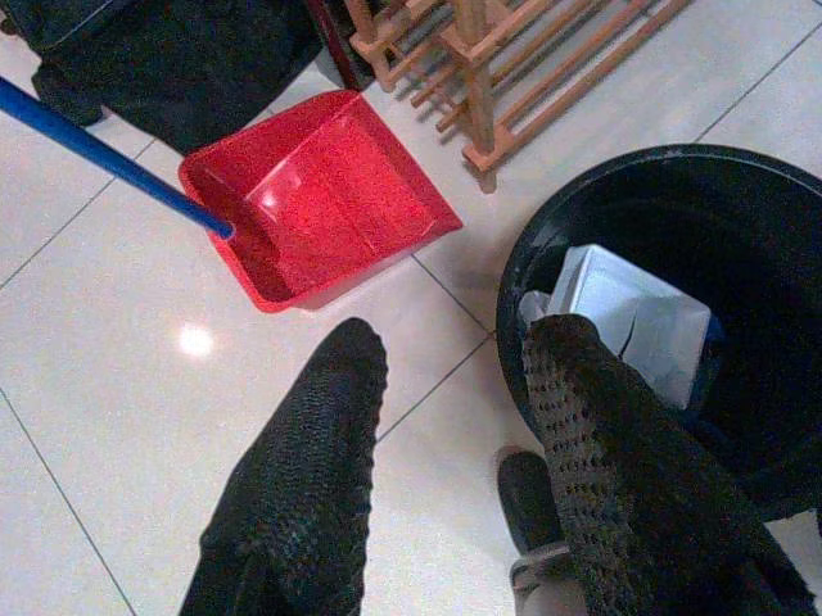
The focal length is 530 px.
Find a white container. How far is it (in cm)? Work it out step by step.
Position in the image: (638, 322)
Endpoints: (559, 280), (699, 361)
Size in the image = sqrt((699 - 559)^2 + (361 - 280)^2) = 162 px
Physical size: about 15.3 cm
Distance = focal length * physical size / size in the image = 530 * 15.3 / 162 = 50.1 cm
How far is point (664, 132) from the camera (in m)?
0.652
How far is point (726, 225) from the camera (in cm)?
44.8
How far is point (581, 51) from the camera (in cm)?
61.3
